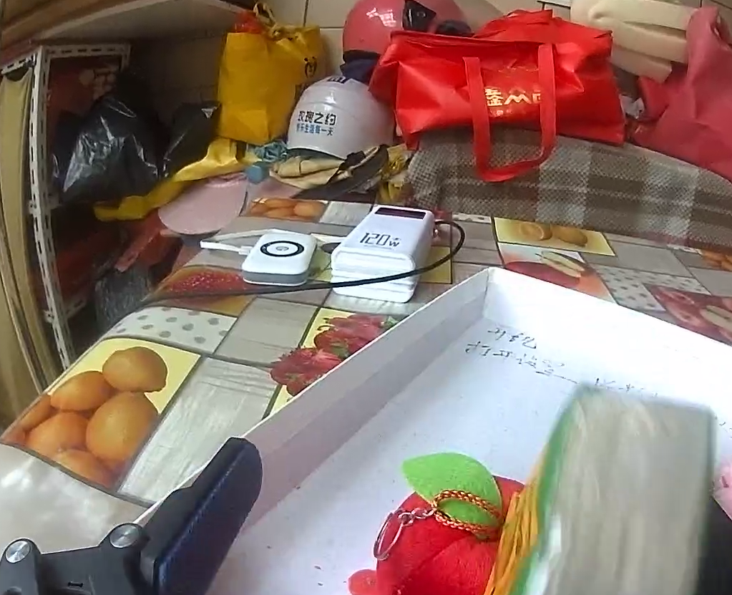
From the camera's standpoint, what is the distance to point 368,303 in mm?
347

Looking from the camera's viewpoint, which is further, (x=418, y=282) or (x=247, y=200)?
(x=247, y=200)

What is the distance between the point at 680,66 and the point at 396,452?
0.85m

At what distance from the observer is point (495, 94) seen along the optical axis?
600 mm

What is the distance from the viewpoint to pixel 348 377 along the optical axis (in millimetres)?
206

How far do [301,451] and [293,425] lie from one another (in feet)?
0.05

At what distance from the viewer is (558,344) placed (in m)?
0.29

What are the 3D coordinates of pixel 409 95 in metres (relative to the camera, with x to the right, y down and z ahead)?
(0.059, -0.319, 0.643)

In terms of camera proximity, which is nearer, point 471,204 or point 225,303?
point 225,303

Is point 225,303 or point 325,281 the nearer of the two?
point 225,303

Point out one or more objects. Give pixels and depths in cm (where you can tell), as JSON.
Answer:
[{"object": "red plush apple", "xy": [439, 575], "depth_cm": 10.2}, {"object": "yellow-green sponge", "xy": [597, 568]}]

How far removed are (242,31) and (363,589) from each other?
83.6cm

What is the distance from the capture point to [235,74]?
2.367ft

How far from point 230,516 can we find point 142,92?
1026 millimetres

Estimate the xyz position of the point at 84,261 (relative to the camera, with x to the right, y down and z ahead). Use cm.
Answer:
(-66.9, -9.3, 88.2)

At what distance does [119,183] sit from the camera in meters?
0.77

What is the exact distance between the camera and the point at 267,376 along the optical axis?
0.26 m

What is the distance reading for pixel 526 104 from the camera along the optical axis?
58.4 cm
